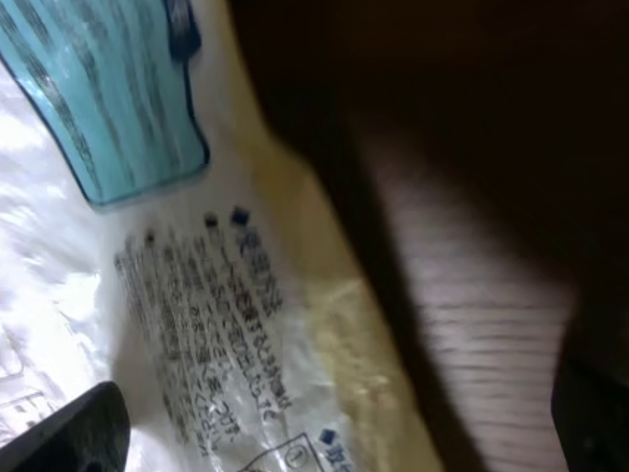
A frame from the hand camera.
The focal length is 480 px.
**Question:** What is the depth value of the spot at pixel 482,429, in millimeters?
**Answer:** 106 mm

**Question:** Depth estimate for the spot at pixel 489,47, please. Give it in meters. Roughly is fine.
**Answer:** 0.08 m

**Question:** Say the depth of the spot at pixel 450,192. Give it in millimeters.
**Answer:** 90 mm

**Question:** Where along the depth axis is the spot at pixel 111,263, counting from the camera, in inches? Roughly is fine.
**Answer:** 3 in

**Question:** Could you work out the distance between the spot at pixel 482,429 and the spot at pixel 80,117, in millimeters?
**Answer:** 103 mm

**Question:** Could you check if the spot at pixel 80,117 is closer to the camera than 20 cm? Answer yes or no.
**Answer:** yes

